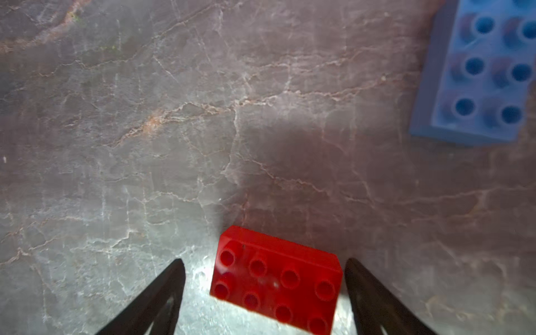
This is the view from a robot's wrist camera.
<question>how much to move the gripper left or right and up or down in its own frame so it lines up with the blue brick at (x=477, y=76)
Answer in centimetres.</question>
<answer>8.7 centimetres to the right; 8.4 centimetres up</answer>
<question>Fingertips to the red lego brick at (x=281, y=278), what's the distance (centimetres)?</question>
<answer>Around 0.8 centimetres</answer>
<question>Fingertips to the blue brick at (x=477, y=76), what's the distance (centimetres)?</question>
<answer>Around 12.2 centimetres</answer>
